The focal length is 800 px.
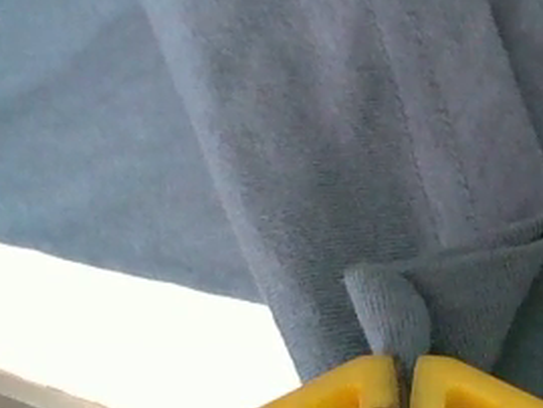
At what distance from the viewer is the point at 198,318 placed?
0.253 m

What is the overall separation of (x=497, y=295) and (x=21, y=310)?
22.8 cm

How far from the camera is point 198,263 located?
239 millimetres

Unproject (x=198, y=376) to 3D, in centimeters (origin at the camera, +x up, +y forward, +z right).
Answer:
(-5.2, 25.9, -2.1)

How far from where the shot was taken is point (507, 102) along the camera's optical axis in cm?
14.3

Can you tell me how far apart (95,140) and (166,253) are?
0.135ft

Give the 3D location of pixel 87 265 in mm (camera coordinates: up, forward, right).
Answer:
(-19, 271, -57)

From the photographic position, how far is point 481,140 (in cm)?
14.4

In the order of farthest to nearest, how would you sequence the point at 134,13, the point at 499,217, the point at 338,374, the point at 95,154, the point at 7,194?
the point at 7,194
the point at 95,154
the point at 134,13
the point at 499,217
the point at 338,374

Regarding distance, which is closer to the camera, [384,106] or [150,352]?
[384,106]

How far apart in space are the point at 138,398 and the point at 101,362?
1.9cm

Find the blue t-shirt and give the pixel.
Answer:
(422, 114)

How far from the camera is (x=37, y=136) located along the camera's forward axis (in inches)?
10.56

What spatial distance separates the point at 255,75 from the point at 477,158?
0.047m

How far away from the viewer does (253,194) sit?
152mm

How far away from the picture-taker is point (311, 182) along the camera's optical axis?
0.151 m

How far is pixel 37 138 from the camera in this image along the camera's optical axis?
268 millimetres

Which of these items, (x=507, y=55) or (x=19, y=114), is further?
(x=19, y=114)
